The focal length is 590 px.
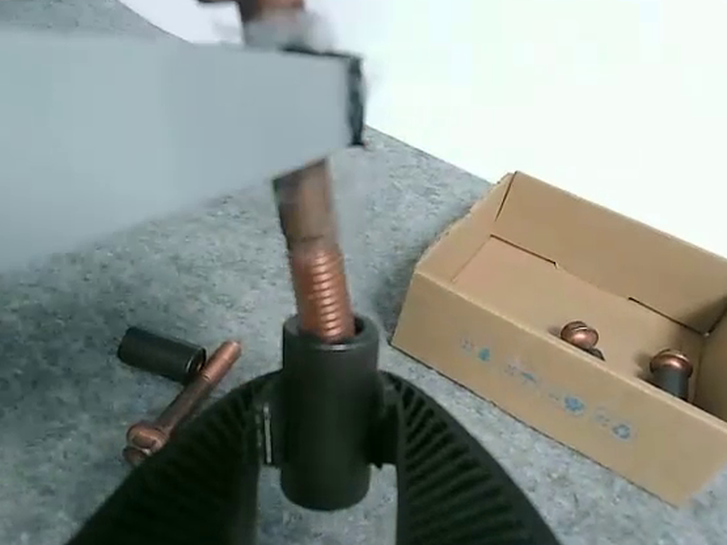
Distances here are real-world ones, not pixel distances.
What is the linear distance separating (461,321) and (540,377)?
0.138 feet

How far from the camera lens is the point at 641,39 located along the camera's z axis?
0.391 metres

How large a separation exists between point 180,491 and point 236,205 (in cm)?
30.9

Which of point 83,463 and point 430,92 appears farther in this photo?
point 430,92

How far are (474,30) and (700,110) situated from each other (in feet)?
0.545

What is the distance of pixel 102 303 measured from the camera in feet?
0.949

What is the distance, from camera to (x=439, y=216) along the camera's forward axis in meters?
0.423

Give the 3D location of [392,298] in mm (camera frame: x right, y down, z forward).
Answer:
(17, 15, 338)

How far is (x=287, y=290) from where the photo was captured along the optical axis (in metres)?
0.325

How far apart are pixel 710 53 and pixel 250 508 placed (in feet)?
1.328

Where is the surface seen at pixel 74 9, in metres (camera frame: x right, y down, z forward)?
(-0.294, -0.267, 0.600)

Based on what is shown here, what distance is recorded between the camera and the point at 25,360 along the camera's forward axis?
25.3cm

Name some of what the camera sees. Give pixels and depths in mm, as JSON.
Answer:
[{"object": "spare bolt", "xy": [182, 406], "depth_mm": 242}, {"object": "black sleeve", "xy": [326, 464], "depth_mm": 117}]

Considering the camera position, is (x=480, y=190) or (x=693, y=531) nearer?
(x=693, y=531)

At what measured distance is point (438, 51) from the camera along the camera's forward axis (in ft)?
1.535

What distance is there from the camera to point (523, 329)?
0.257 meters

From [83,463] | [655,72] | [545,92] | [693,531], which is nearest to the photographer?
[83,463]

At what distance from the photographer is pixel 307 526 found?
0.221m
